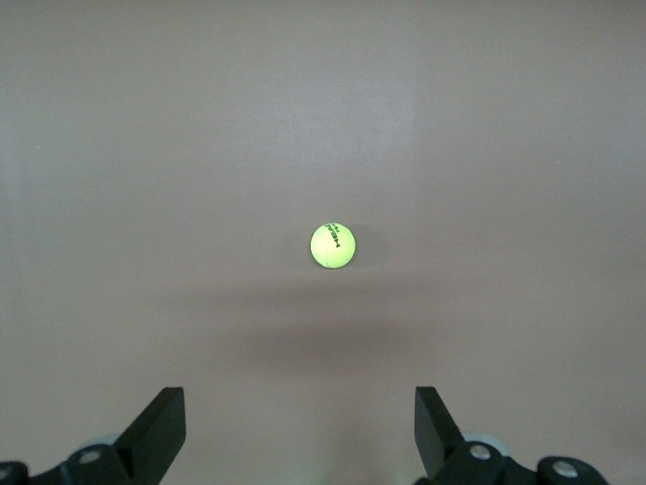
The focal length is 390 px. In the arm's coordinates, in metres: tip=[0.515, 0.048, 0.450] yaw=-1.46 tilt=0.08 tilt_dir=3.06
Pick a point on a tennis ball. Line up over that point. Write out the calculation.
Tennis ball: at (333, 245)
Spot straight below the gripper: (323, 242)
Error right in the image ≈ 0.014 m
Error up in the image ≈ -0.003 m
Image right, in the arm's axes = (cos(yaw), sin(yaw)) = (cos(-1.46), sin(-1.46)) = (0.111, -0.994)
Image up, in the arm's axes = (-sin(yaw), cos(yaw)) = (0.994, 0.111)
Move = error right × image right + error up × image up = 0.014 × (0.111, -0.994) + (-0.003) × (0.994, 0.111) = (-0.001, -0.014) m
Target = tip + move = (0.515, 0.048) + (-0.001, -0.014) = (0.514, 0.034) m
Distance to move = √((-0.001)² + (-0.014)²) = 0.014 m
Already lined up (within 0.02 m)? 0.014 < 0.02, so yes
